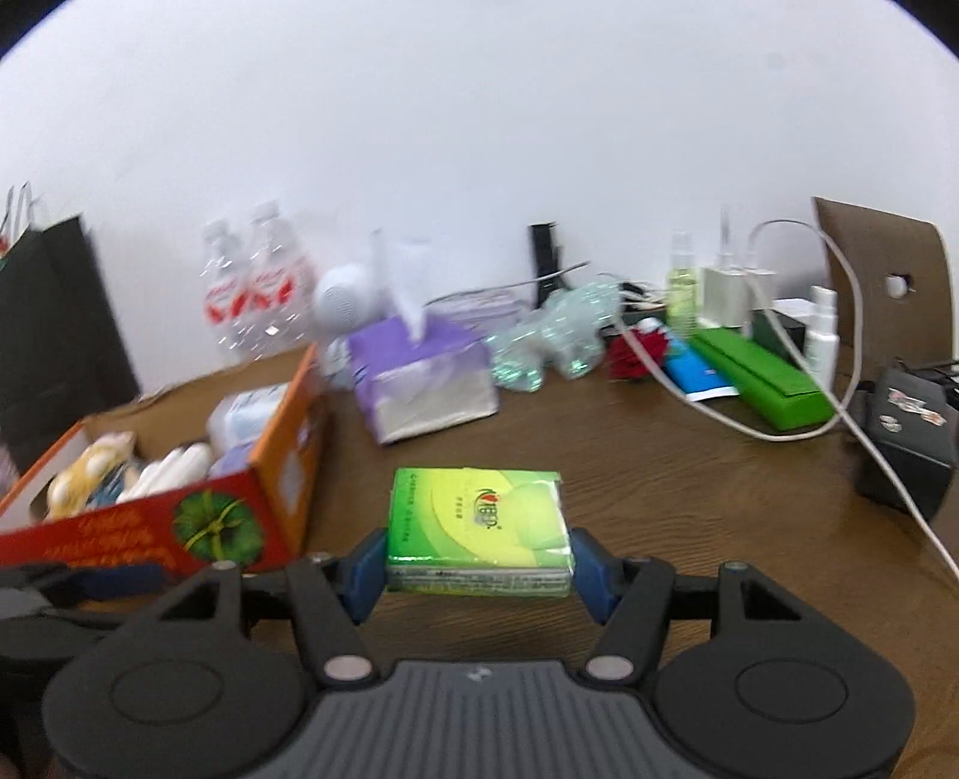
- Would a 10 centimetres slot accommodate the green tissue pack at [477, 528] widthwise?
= yes
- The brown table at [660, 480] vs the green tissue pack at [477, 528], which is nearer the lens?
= green tissue pack
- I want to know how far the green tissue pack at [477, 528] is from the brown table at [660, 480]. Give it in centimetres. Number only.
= 16.4
